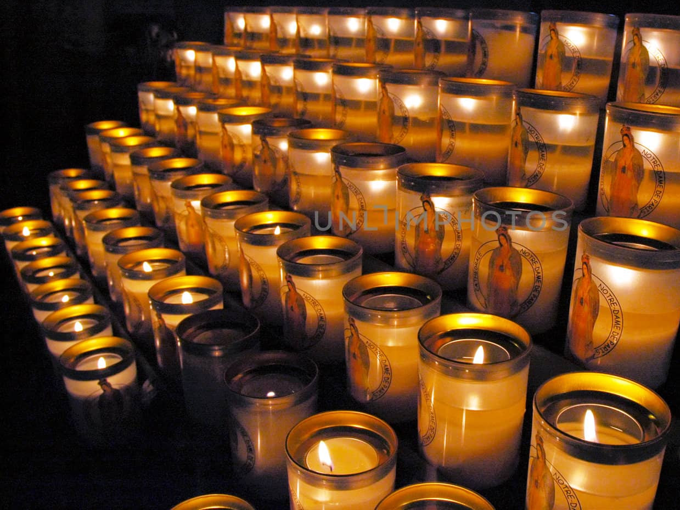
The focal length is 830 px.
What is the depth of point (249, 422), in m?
0.495
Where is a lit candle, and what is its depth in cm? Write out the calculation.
Pixel: (472, 396)
Edge pixels: (472, 313), (472, 487)
Apparent span = 487 - 313 = 174 px
Real span ~ 9.2 cm
Depth = focal length * real span / apparent span = 830 * 9.2 / 174 = 43.9 cm
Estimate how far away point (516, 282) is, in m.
0.484
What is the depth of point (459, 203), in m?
0.534
